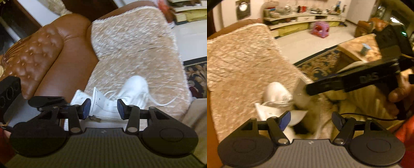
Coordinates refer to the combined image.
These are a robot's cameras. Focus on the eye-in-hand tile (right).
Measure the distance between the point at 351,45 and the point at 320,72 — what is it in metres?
0.531

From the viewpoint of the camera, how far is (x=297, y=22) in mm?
1463

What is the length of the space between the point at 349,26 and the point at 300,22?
7.488 feet

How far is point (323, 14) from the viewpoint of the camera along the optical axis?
1712 millimetres

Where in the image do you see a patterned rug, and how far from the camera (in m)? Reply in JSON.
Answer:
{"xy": [320, 66], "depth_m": 1.147}

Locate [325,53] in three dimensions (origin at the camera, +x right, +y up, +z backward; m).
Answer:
(0.202, 0.531, -1.323)

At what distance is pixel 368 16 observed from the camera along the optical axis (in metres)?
2.444

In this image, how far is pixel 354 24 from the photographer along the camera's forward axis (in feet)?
10.108

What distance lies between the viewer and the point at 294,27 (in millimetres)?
1541

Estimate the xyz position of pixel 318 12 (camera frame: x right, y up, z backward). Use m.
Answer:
(0.149, 1.829, -1.699)

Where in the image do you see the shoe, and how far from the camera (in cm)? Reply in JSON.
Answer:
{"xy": [277, 93], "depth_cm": 30.2}

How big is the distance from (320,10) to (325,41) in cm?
106.9

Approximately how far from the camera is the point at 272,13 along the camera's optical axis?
107.3 centimetres

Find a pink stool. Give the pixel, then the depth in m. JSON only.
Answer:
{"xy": [320, 29], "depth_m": 1.563}

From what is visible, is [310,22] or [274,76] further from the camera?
[310,22]

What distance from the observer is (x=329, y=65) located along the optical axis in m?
1.181

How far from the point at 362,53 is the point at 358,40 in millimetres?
303

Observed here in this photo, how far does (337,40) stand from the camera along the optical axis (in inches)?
67.07

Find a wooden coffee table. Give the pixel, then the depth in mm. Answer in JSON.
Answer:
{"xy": [351, 45], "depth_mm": 601}

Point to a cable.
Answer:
(369, 116)

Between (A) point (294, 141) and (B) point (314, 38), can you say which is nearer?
(A) point (294, 141)

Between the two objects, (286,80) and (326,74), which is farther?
(326,74)
